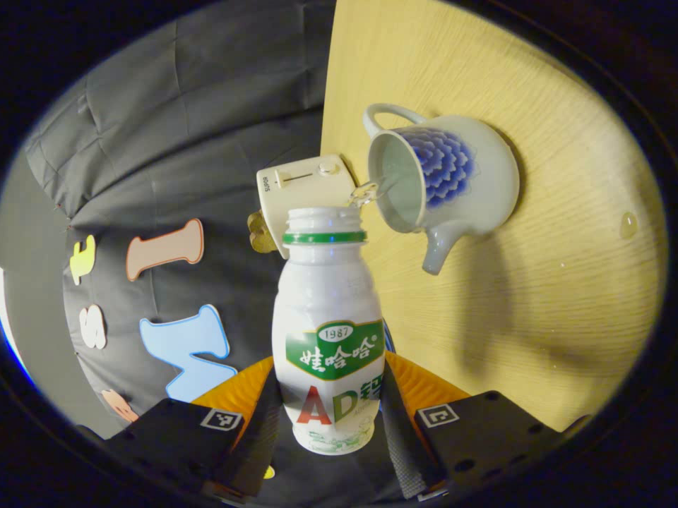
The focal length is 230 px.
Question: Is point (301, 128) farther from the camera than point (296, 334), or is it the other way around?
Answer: Point (301, 128) is deeper.

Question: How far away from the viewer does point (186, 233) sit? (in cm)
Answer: It's 53cm away.

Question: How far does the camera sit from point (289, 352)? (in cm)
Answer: Close to 9cm.

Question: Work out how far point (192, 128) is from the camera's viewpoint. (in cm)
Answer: It's about 40cm away.

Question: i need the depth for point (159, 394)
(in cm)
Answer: About 38cm from the camera.

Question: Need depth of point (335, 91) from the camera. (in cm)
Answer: Approximately 32cm.

